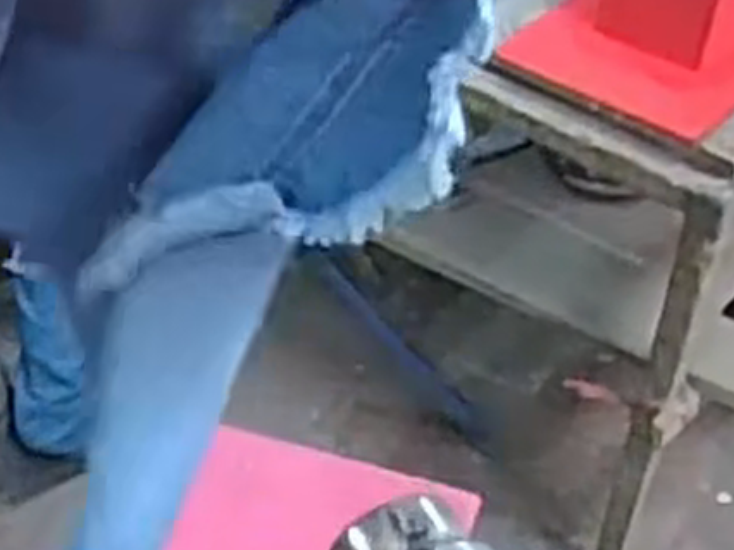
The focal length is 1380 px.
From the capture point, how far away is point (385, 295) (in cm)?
204.5

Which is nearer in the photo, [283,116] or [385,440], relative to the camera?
[283,116]

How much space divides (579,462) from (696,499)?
14.4 centimetres

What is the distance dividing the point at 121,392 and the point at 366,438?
1.471 metres

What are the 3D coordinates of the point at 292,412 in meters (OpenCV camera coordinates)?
(-0.104, 0.190, 1.909)

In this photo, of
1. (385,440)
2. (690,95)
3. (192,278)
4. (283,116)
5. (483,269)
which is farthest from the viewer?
(385,440)

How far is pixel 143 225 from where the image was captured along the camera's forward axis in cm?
33.5

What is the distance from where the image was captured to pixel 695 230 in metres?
1.260

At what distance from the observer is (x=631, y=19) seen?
1333 mm

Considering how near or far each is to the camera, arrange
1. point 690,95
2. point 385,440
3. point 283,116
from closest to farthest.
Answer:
1. point 283,116
2. point 690,95
3. point 385,440

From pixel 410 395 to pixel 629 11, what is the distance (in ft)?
2.378

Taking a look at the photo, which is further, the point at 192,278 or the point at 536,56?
the point at 536,56

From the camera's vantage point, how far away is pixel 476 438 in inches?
71.25

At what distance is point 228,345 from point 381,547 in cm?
10.2

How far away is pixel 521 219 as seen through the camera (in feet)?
5.215

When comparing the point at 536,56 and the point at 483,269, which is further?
the point at 483,269

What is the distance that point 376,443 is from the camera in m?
1.821

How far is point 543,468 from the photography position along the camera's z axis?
181.0cm

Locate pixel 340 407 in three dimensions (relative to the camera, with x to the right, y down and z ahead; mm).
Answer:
(-38, 180, 1893)

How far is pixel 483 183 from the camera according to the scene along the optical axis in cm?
162.9

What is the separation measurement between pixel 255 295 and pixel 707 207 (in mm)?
926

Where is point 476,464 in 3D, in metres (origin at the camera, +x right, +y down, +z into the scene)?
(0.134, 0.236, 1.759)

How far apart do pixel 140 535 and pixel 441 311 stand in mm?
1622
